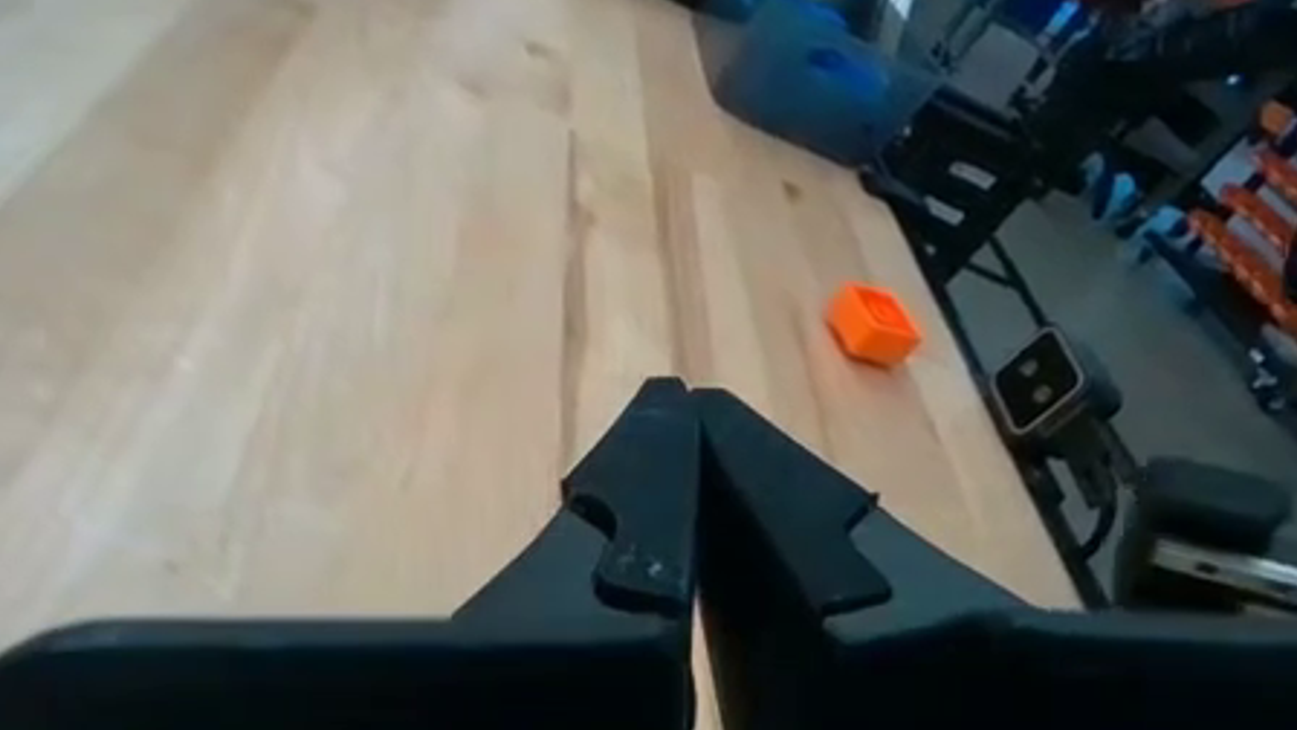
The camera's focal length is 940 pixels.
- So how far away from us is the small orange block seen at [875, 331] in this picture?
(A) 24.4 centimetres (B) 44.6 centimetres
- (B)
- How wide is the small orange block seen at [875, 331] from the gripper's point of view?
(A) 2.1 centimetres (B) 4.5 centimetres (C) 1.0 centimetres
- (B)
